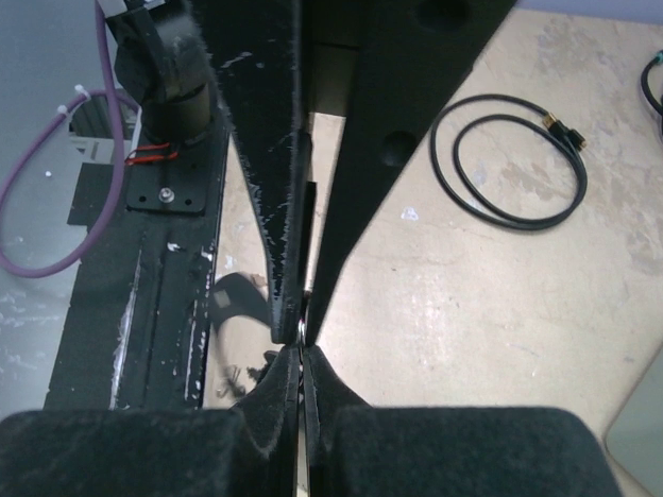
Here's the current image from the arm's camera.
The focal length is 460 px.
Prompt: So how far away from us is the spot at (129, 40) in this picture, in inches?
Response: 12.7 inches

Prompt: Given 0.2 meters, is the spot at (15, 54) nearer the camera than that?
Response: no

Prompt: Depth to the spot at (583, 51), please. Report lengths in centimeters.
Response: 61.2 centimeters

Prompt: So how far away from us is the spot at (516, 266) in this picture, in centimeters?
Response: 44.5 centimeters

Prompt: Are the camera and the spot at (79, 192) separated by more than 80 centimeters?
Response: no

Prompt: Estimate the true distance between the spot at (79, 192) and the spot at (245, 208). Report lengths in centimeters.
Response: 14.8 centimeters

